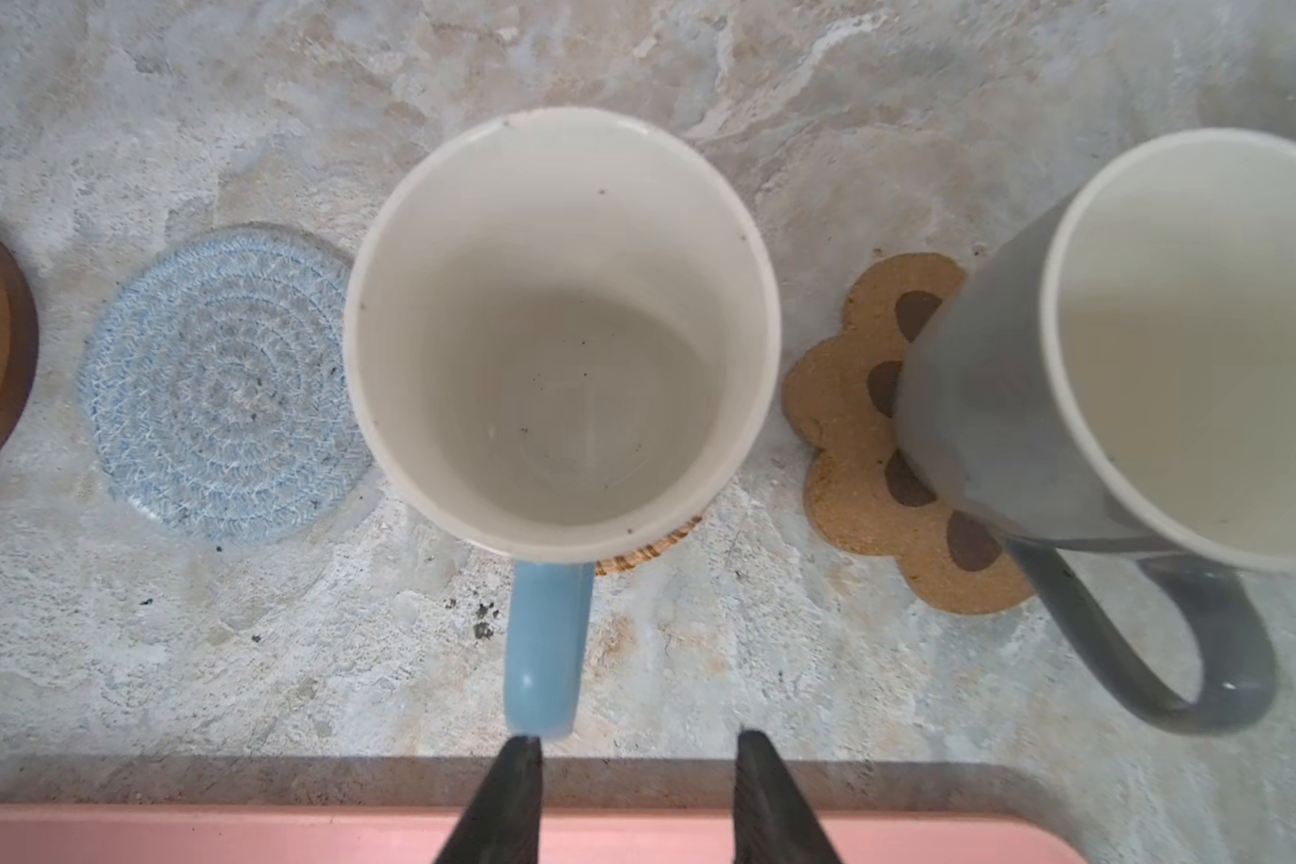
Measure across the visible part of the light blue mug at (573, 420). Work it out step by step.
Real size ≈ 8.0 cm
Endpoints: (351, 279), (706, 505)
Size in pixels = √((706 − 351)² + (505 − 279)²) = 421 px
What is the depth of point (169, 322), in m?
0.24
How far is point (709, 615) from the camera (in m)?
0.23
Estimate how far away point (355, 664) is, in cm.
22.4
